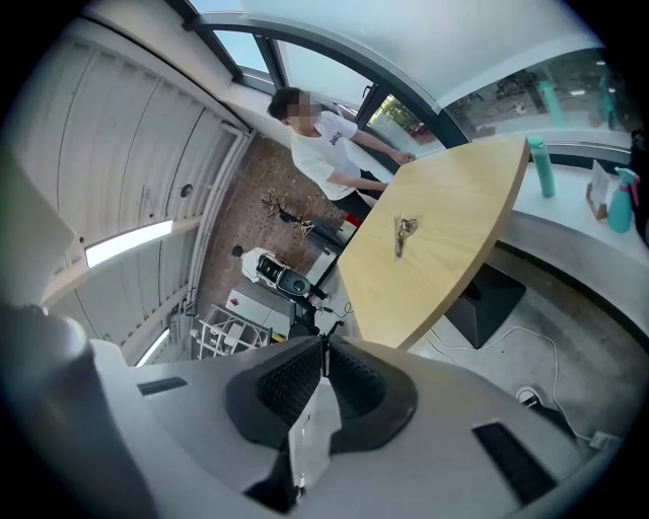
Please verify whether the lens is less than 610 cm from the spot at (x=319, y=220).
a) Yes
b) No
a)
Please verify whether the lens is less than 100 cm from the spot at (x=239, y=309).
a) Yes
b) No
b)
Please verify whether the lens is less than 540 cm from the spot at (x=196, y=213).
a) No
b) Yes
b)
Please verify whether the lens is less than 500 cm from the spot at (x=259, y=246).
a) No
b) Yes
b)
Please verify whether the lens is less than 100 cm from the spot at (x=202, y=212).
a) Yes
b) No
b)
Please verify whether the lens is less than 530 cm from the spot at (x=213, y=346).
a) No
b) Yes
b)
